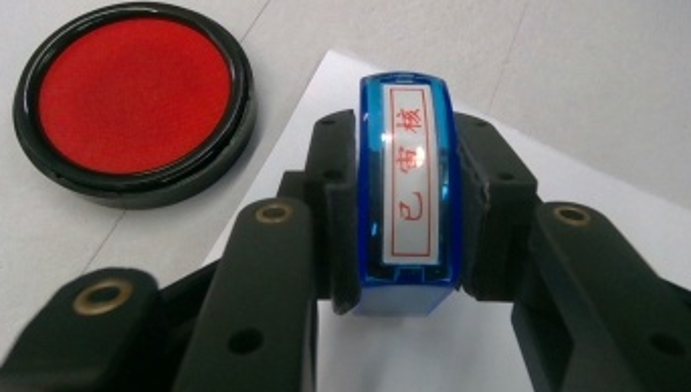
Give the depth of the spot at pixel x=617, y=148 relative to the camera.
15.1 centimetres.
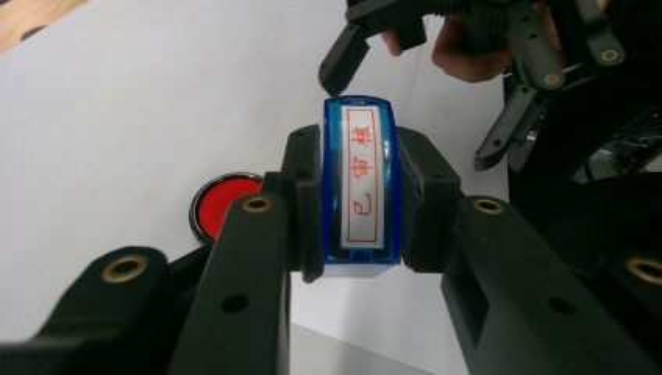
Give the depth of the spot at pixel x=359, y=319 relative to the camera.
22.5 centimetres.
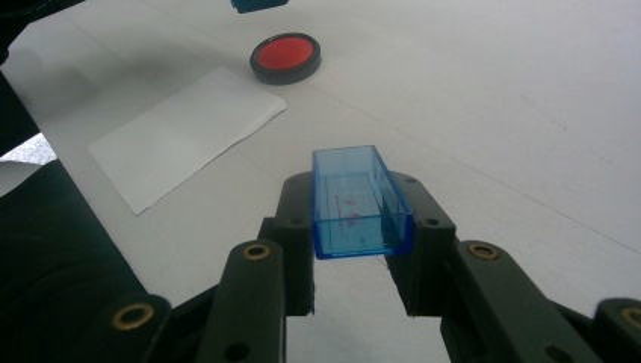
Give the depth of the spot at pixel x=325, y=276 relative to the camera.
19.1 centimetres.
